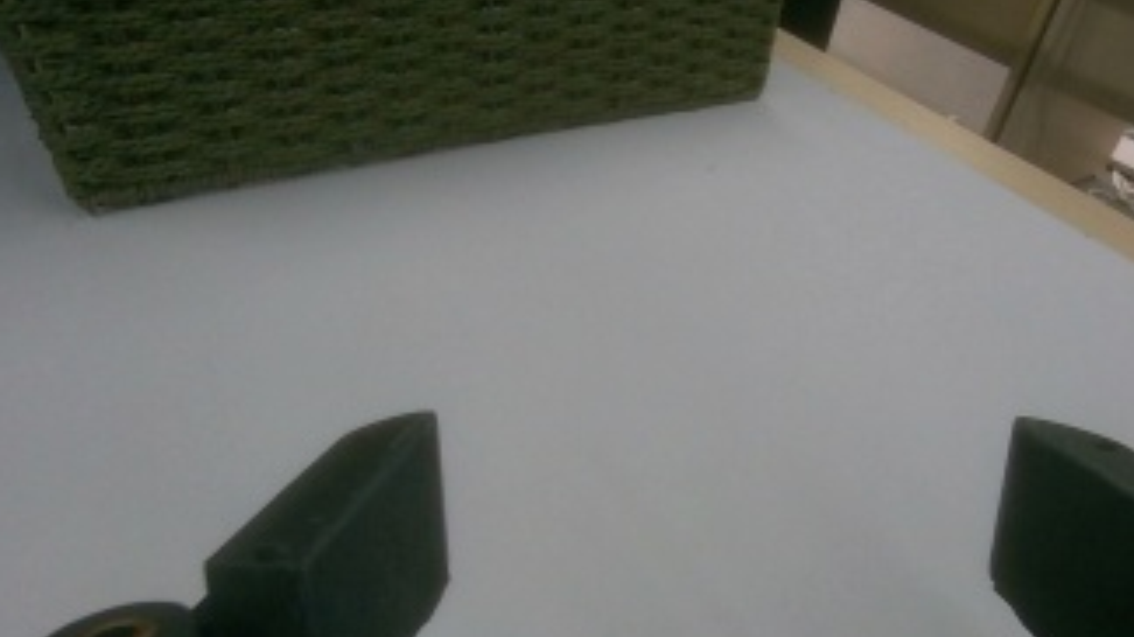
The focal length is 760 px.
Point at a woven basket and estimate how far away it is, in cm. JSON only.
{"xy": [204, 85], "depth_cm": 31.2}
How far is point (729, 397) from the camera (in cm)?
28.0
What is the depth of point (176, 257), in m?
0.303
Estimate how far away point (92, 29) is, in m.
0.282
